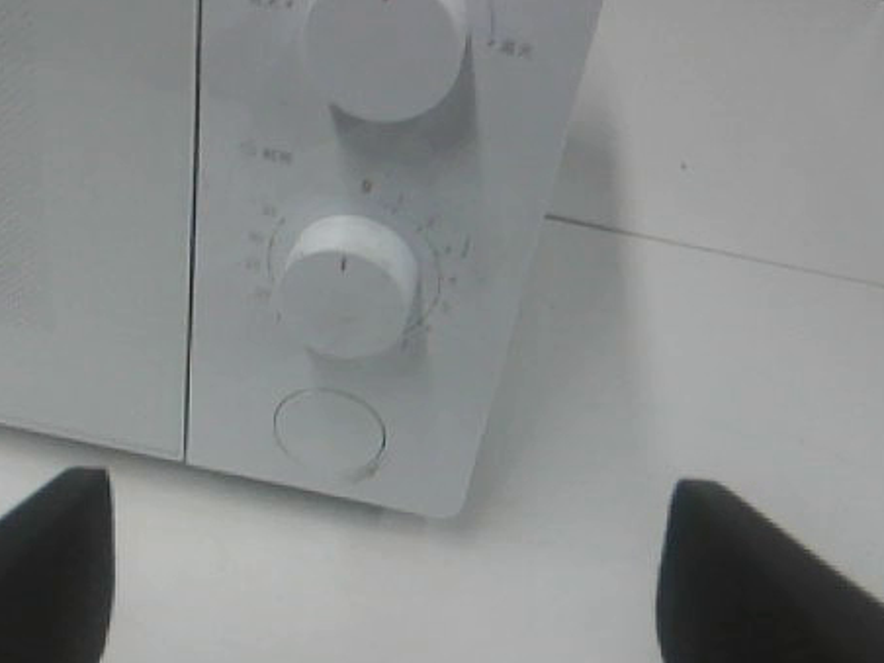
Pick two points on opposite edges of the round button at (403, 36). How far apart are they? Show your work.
True size: about 3.6 cm
Edges: (307, 17), (464, 48)
Size in the image = sqrt((464 - 307)^2 + (48 - 17)^2) = 160 px
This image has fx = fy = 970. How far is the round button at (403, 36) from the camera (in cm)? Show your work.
Depth = focal length * true size / size in the image = 970 * 3.6 / 160 = 21.8 cm
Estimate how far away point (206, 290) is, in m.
0.284
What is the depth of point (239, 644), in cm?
29.1
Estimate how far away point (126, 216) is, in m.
0.274
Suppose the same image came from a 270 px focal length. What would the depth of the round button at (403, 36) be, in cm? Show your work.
Depth = focal length * true size / size in the image = 270 * 3.6 / 160 = 6.1 cm
